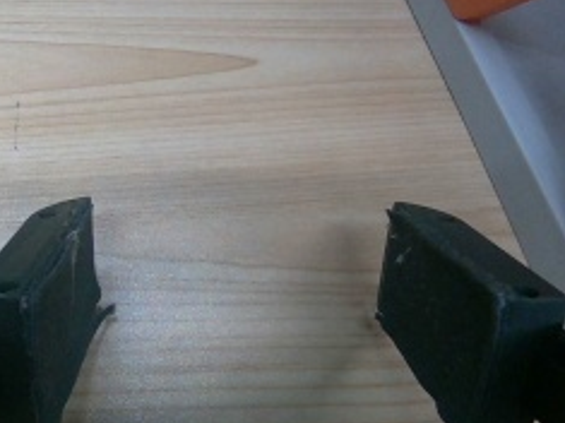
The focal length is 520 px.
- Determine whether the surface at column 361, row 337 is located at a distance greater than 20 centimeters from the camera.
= nope
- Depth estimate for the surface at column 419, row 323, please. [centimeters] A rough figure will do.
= 9
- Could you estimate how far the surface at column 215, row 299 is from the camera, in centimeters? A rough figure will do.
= 11
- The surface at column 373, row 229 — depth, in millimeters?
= 127
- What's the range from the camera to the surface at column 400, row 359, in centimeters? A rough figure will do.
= 11
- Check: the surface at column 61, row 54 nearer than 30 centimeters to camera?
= yep
